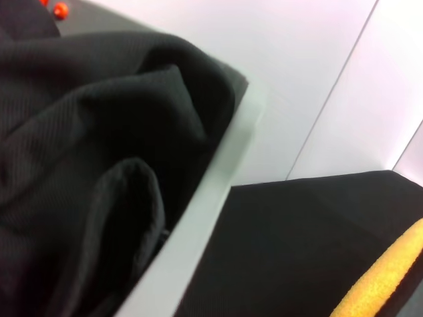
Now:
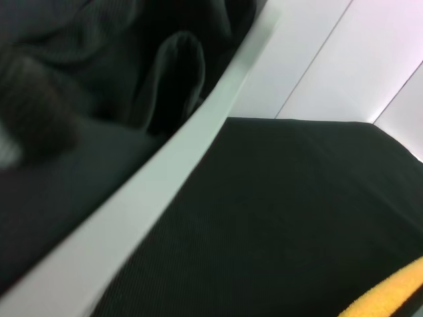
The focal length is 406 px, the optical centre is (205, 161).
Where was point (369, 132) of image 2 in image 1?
[388, 180]
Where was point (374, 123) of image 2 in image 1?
[393, 169]
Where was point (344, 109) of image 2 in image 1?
[359, 160]
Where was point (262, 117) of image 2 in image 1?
[271, 181]
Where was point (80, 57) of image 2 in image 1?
[5, 200]
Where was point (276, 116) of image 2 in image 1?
[287, 177]
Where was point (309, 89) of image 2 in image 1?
[318, 146]
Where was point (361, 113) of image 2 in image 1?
[379, 161]
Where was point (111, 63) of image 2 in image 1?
[57, 191]
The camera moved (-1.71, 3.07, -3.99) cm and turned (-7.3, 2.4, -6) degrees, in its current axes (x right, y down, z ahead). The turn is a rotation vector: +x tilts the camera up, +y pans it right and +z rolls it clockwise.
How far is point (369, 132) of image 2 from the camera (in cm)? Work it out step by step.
Same point in image 1: (388, 180)
Lens distortion: small
With the camera's turn undone = (388, 180) rotated by (7.3, -2.4, 6) degrees = (368, 146)
Parallax in y = 146 - 132 = 14 px
Pixels from centre = 146 - 161 = -15 px
Depth = (focal length · move down - pixels from centre · move ahead) / parallax = (406 · 3.07 - (-15) · (-3.99)) / 14 = (1246.42 - 59.85) / 14 = 1186.57 / 14 = 84.8 cm
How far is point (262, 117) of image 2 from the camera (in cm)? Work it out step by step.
Same point in image 1: (271, 181)
Lens distortion: small
With the camera's turn undone = (271, 181) rotated by (7.3, -2.4, 6) degrees = (254, 135)
Parallax in y = 135 - 117 = 18 px
Pixels from centre = 135 - 161 = -26 px
Depth = (focal length · move down - pixels from centre · move ahead) / parallax = (406 · 3.07 - (-26) · (-3.99)) / 18 = (1246.42 - 103.74) / 18 = 1142.68 / 18 = 63.5 cm
